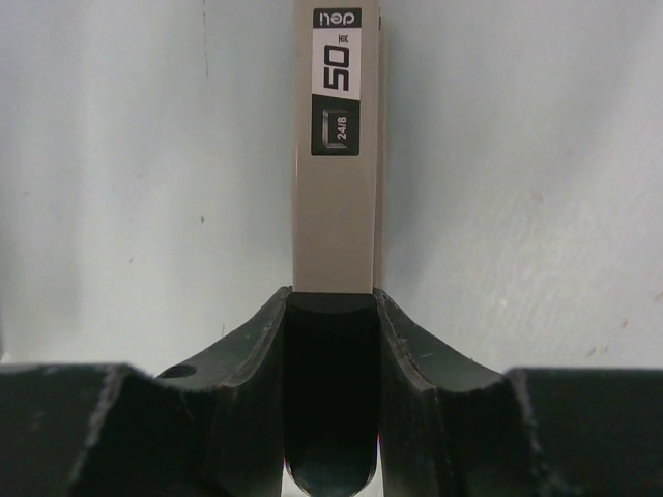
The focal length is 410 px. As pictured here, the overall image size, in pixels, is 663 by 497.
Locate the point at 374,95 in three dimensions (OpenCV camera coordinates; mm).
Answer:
(12, -42, 115)

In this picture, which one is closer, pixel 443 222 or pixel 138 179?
pixel 443 222

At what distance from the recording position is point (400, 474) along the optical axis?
90 millimetres

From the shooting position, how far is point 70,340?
0.699 feet

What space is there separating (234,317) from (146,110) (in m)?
0.097

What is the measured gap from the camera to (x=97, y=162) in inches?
7.13

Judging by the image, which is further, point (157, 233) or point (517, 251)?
point (157, 233)

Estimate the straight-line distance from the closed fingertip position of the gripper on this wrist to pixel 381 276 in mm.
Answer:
27

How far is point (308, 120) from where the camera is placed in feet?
0.383

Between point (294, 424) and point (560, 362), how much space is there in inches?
4.35

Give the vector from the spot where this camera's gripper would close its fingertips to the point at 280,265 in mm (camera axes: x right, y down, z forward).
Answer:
(-21, -7, 25)

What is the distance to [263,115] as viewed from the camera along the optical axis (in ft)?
0.524

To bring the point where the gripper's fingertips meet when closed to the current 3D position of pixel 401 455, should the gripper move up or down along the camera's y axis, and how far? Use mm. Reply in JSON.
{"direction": "down", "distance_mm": 30}

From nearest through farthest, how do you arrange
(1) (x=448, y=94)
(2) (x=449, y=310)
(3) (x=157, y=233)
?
1. (1) (x=448, y=94)
2. (2) (x=449, y=310)
3. (3) (x=157, y=233)

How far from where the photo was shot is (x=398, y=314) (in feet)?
0.369

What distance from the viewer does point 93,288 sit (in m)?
0.200

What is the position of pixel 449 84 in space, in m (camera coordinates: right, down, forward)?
(0.041, -0.056, 0.142)

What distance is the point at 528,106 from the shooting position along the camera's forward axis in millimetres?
138

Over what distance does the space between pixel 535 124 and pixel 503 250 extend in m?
0.046

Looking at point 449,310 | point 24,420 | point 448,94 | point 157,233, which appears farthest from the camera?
point 157,233

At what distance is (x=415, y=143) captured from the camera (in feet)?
0.491

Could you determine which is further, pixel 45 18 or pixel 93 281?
pixel 93 281

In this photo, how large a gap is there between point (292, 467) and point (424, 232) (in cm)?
9.4

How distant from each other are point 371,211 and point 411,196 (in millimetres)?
45

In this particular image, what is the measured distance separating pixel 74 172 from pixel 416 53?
15.8cm

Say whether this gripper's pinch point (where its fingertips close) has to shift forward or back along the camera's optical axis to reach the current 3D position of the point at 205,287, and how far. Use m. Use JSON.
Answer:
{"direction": "forward", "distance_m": 0.036}

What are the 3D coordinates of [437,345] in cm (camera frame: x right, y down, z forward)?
(2.4, 2.3, 9.0)
